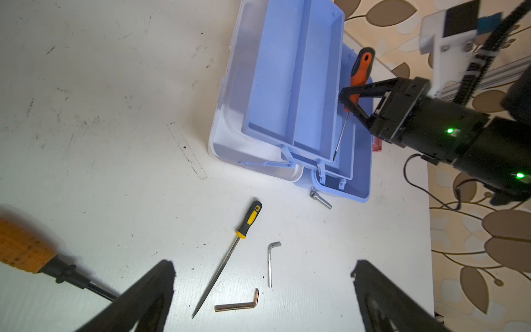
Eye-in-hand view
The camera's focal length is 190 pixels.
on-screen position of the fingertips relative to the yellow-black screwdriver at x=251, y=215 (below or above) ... below
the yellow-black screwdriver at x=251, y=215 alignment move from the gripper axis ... left 1.8 cm and down 11.4 cm
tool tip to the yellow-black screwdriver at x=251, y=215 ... 20.8 cm
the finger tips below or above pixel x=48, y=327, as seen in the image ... above
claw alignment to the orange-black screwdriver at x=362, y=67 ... right 16.4 cm and up 8.6 cm
